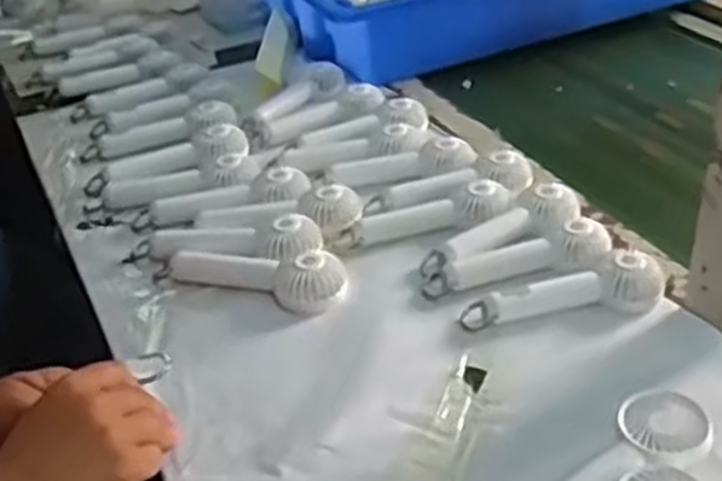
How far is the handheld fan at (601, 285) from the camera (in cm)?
72.3
